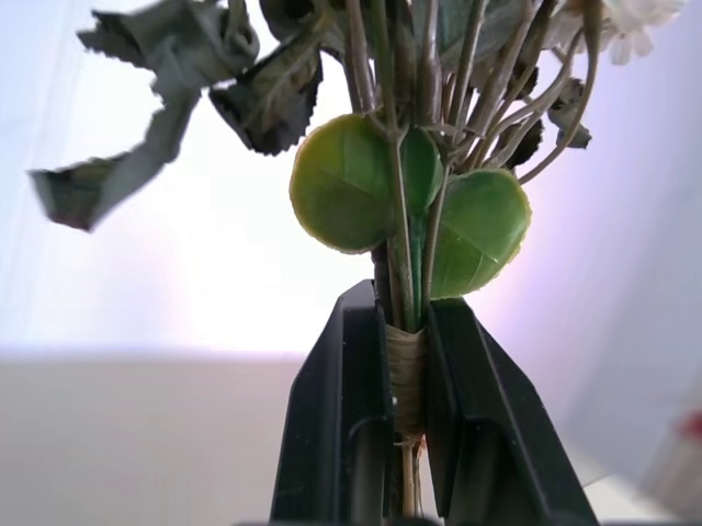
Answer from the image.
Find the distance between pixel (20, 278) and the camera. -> The camera is 481 mm from pixel (20, 278).
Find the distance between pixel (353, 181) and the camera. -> The camera is 77 mm from pixel (353, 181).
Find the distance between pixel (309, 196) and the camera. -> The camera is 79 mm from pixel (309, 196).
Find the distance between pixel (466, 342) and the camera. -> The camera is 72 mm from pixel (466, 342).
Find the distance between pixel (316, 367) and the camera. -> The camera is 68 mm from pixel (316, 367).
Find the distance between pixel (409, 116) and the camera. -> The camera is 76 mm from pixel (409, 116).
